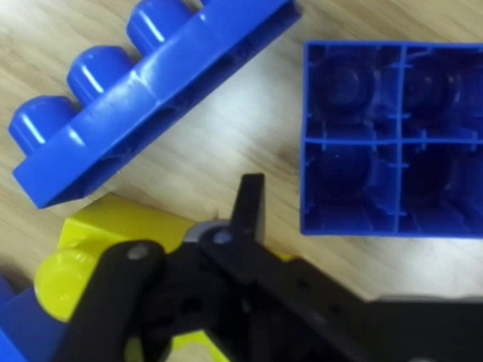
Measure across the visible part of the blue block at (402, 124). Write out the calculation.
Physical size ≈ 6.3 cm
Endpoints: (400, 236), (405, 41)
Size in pixels = √((405 - 400)² + (236 - 41)²) = 195 px
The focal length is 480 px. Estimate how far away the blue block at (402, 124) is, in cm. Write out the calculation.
Depth = focal length · physical size / size in pixels = 480 · 6.3 / 195 = 15.5 cm
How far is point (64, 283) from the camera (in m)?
0.165
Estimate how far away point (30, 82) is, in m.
0.213
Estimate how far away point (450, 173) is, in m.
0.181
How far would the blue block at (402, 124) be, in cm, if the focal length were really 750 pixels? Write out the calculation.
Depth = focal length · physical size / size in pixels = 750 · 6.3 / 195 = 24.2 cm
